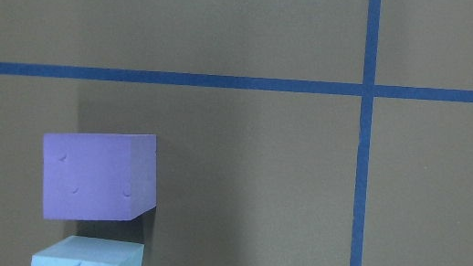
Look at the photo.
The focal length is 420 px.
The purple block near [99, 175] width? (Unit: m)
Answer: 0.080
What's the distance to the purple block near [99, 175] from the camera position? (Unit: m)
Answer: 0.294
